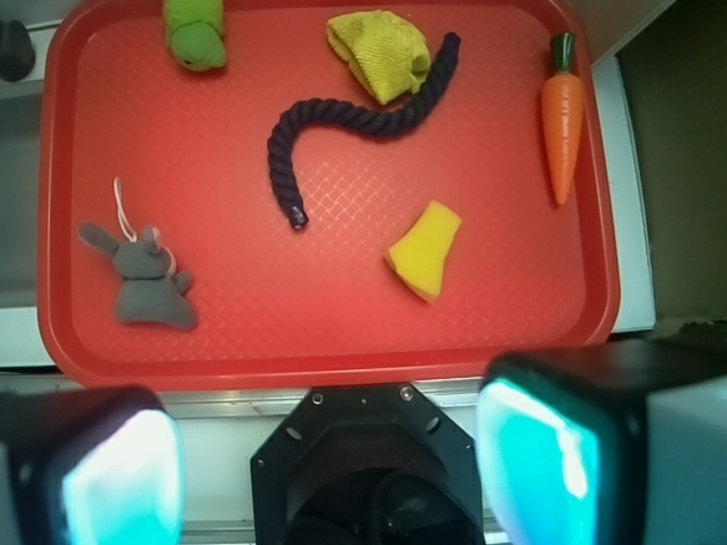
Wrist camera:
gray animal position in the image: (144, 277)
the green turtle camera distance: 27.5 cm
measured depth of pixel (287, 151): 28.6 cm
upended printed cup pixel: no upended printed cup visible
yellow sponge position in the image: (425, 252)
